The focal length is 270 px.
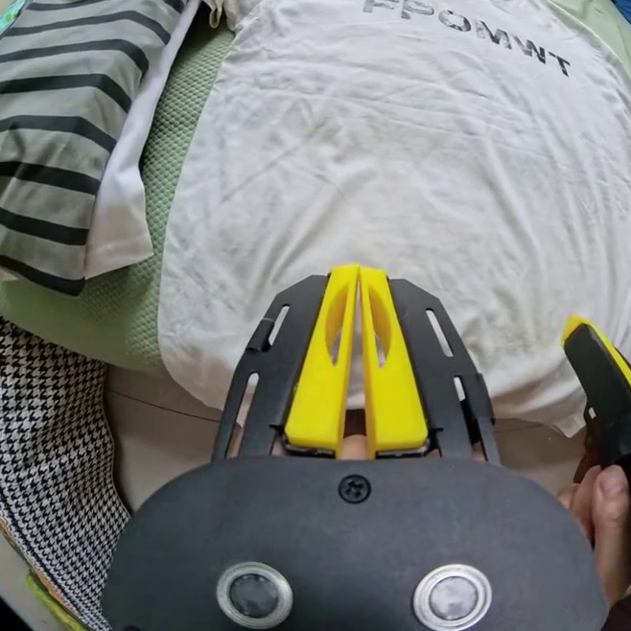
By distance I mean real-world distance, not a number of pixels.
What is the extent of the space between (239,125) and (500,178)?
244mm

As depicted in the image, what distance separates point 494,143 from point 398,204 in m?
0.122

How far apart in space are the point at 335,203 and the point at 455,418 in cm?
18.1

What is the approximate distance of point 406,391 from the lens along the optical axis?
0.074 meters

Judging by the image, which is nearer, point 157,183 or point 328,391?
point 328,391

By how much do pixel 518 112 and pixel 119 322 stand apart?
18.49 inches

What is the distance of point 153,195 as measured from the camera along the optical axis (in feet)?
0.726

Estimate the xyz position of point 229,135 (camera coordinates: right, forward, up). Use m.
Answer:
(-0.084, 0.206, 0.158)

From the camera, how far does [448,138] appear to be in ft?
0.615

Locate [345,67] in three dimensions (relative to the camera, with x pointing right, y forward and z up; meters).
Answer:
(0.019, 0.190, 0.237)

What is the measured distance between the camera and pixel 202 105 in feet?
0.672

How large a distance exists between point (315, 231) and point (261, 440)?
0.552 ft

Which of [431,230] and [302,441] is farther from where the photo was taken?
[431,230]

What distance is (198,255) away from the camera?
215mm

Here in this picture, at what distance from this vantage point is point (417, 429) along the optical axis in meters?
0.065

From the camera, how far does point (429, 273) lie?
7.65 inches

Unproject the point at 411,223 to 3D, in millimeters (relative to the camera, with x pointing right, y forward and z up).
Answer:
(75, 195, 72)

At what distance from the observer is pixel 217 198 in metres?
0.210

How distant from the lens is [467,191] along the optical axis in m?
0.189

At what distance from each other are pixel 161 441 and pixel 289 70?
1.062m

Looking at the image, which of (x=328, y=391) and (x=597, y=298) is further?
(x=597, y=298)
